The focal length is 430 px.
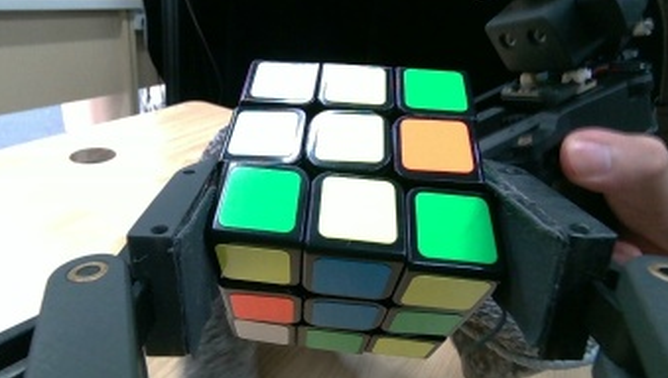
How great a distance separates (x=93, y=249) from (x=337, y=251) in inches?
11.84

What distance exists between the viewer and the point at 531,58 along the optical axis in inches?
8.32

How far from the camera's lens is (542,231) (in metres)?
0.075

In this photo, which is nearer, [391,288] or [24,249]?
[391,288]

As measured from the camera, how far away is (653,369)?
55 millimetres

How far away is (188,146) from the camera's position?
0.518m

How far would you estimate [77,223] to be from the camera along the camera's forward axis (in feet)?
1.126

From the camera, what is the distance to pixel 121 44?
5.634ft

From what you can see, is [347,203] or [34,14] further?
[34,14]

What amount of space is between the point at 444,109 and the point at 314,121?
1.29 inches

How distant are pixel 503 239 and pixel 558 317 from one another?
1.9 cm

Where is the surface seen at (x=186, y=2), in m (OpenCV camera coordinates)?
(-0.506, -0.637, 1.415)

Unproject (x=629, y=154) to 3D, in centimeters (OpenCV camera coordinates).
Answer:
(10.1, -1.2, 15.4)

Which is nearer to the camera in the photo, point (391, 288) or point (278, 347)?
point (391, 288)

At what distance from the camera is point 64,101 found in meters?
1.576

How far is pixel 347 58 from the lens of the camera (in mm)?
1353

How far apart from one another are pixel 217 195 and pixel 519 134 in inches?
5.09

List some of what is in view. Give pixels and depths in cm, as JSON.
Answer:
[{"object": "cloth", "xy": [487, 351], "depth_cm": 20.6}, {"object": "scrambled colour cube", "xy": [351, 229], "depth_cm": 8.4}]
